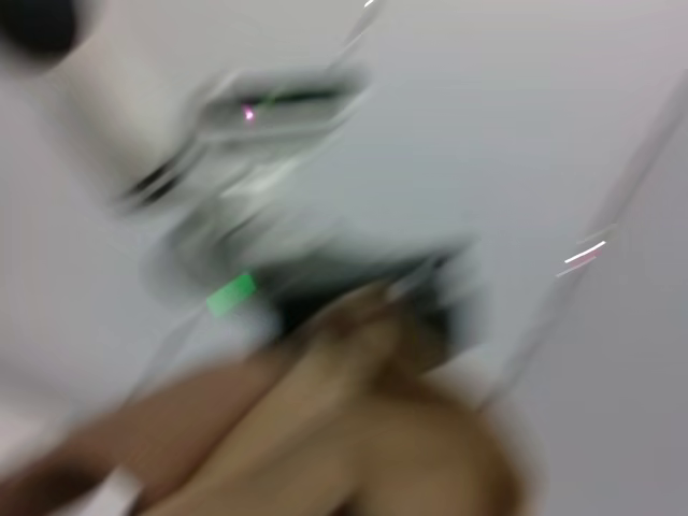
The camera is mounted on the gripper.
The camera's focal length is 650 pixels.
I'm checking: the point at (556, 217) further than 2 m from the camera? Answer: no
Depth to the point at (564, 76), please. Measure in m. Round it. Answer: 0.78
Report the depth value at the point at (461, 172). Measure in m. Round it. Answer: 0.77
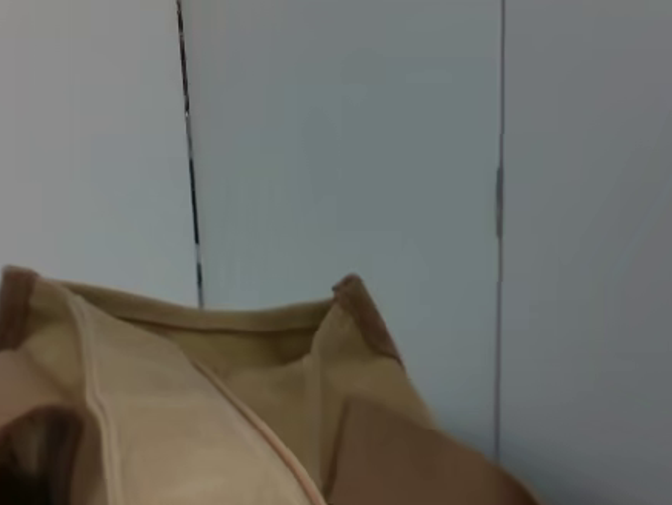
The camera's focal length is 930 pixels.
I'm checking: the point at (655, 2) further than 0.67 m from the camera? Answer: no
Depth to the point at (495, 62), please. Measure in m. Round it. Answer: 0.61
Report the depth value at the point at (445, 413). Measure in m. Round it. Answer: 0.70
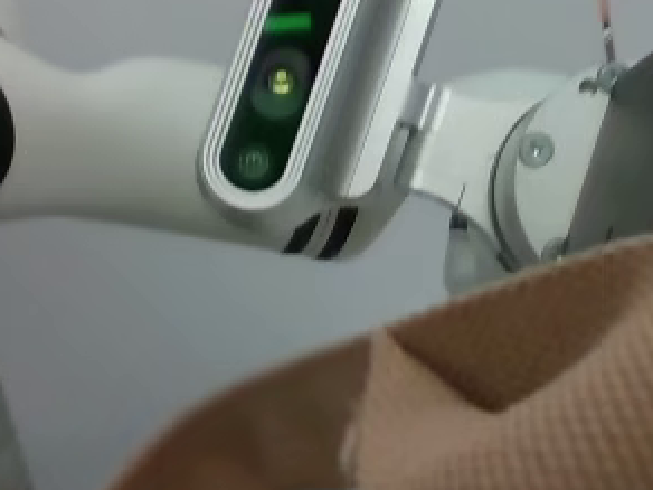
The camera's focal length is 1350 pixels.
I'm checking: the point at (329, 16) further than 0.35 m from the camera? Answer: no
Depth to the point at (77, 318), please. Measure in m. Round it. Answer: 0.83
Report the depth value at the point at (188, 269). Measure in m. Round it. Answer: 0.81
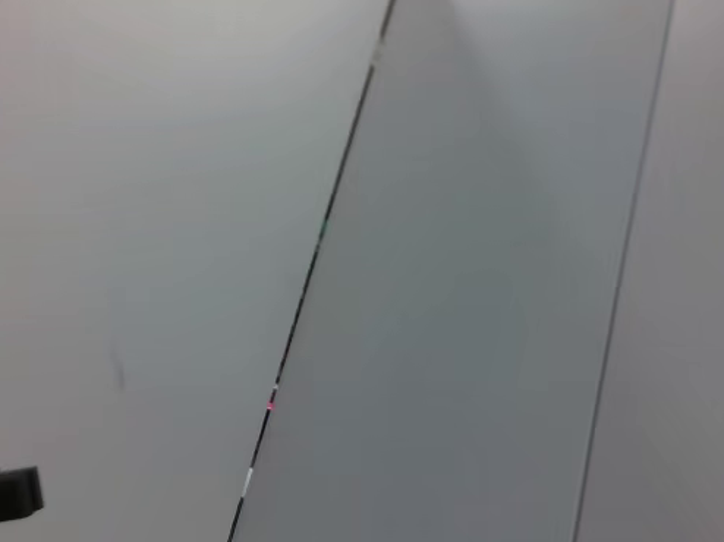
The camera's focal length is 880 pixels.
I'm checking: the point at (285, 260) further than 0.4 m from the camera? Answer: yes
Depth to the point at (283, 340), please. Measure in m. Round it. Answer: 0.94
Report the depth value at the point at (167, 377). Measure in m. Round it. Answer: 0.87
